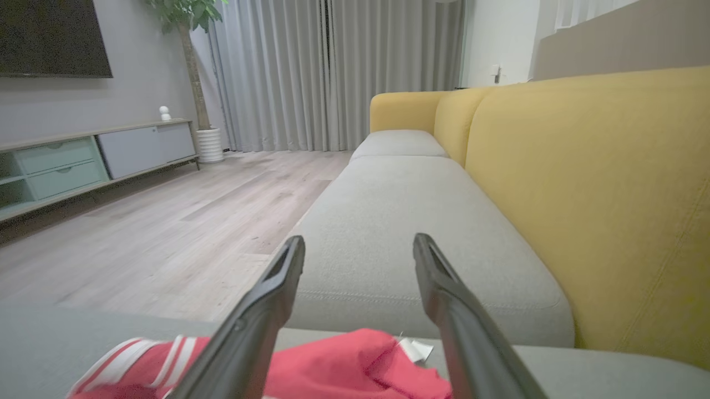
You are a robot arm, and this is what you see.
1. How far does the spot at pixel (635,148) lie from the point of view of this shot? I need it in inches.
It's roughly 14.5 inches from the lens.
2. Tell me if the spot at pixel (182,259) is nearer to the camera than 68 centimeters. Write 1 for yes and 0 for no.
0
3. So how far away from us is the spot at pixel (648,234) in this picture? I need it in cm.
Estimated at 34.5 centimeters.
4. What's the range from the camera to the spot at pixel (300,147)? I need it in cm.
Close to 353.1 centimeters.
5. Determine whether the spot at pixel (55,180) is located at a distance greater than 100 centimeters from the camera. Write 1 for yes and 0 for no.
1
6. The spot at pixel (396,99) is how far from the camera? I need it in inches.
Depth: 94.8 inches.
